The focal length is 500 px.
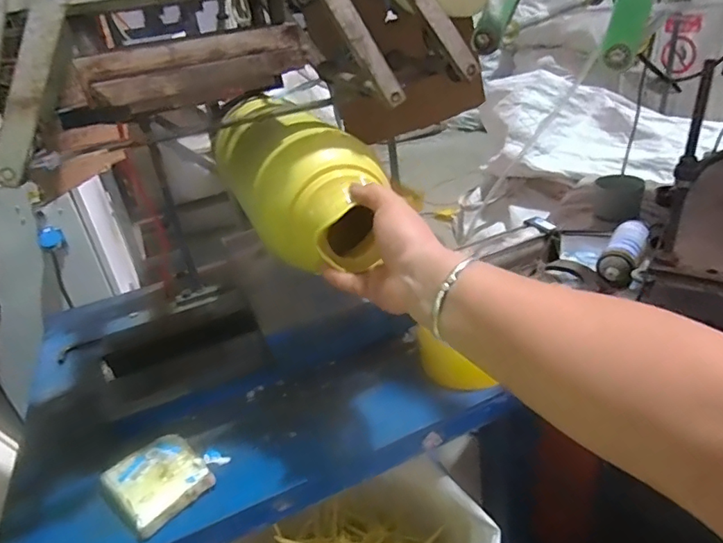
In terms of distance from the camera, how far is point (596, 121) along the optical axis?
146.1 centimetres

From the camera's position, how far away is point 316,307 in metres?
0.68

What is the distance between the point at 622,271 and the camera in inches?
34.10

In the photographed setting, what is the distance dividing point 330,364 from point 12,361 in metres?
0.99

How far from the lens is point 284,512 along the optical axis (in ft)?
1.78

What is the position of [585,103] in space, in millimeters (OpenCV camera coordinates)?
(664, -496, 1465)

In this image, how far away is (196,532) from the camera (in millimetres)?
511

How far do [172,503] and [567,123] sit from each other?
4.692 feet

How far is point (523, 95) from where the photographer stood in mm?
1524

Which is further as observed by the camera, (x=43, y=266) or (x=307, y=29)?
(x=43, y=266)

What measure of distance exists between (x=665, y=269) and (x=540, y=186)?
96.8cm

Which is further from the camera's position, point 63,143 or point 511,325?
point 63,143

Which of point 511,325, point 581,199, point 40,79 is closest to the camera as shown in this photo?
point 511,325

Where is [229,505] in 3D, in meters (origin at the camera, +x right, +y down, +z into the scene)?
(-0.143, 0.252, 0.534)

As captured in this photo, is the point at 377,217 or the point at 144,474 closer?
the point at 377,217

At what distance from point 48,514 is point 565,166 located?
143.1 centimetres

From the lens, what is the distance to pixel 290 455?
58.0 cm

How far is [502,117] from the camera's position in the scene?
154.4 cm

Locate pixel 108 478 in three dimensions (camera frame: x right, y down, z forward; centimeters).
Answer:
(-27.2, 22.2, 53.2)

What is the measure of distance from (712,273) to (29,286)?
4.492ft

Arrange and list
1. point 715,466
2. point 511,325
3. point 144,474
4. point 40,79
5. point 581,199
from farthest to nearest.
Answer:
point 581,199
point 144,474
point 40,79
point 511,325
point 715,466

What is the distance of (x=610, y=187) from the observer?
110.7 cm

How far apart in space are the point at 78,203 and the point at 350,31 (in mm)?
987
